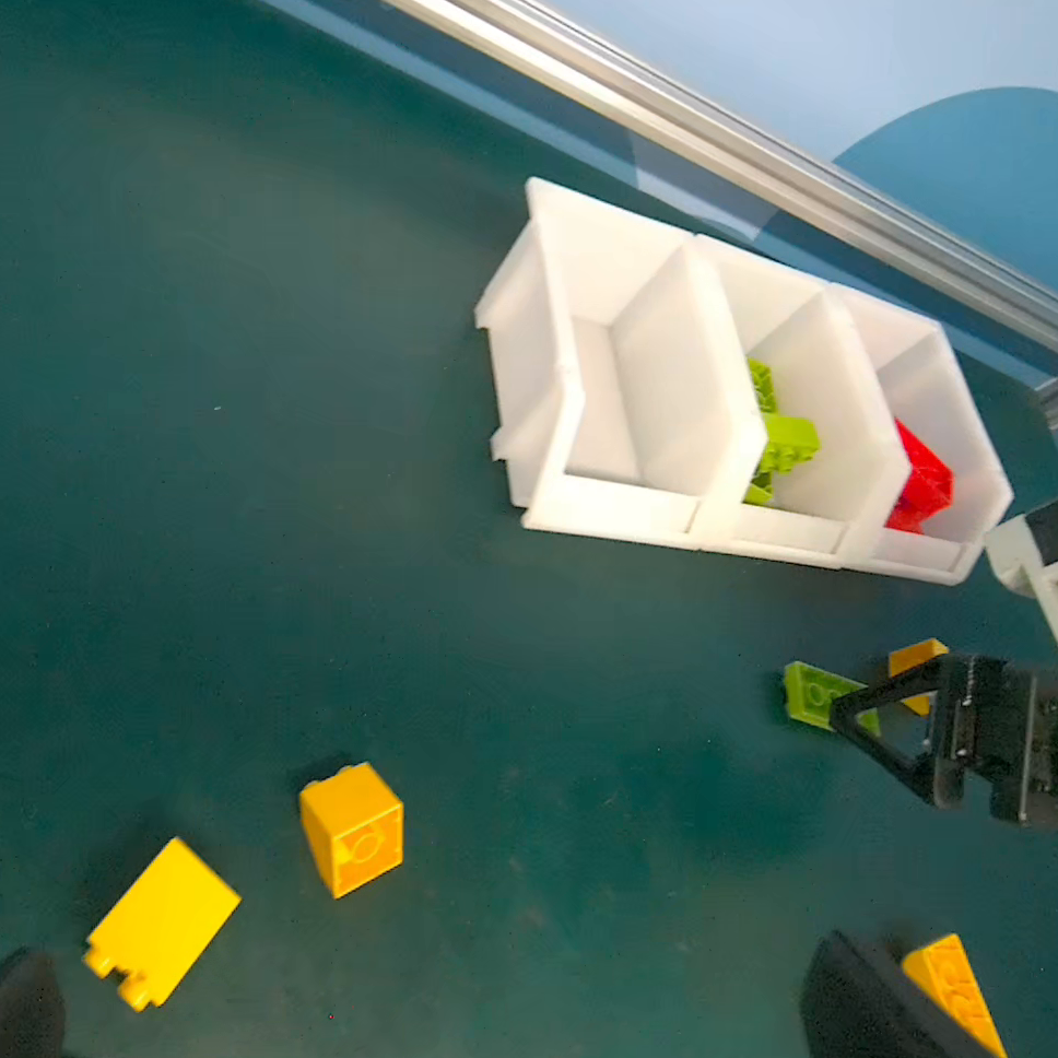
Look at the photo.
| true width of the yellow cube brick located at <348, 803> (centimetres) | 3.7 |
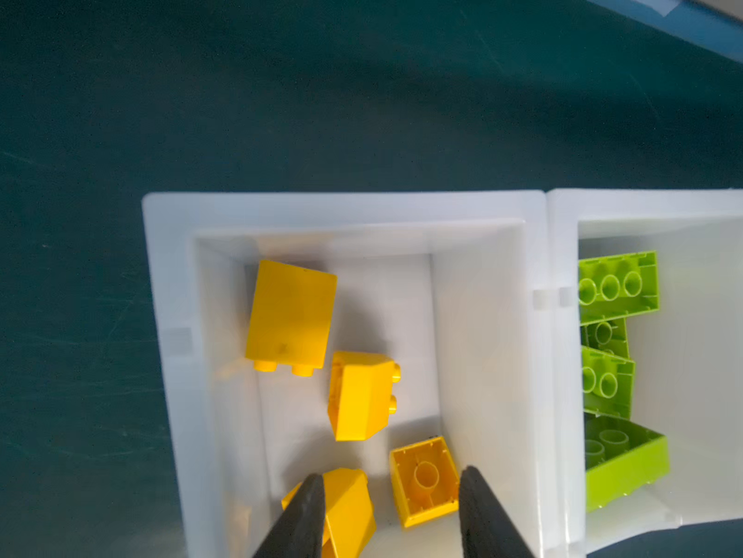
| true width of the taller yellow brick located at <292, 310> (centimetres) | 3.2 |
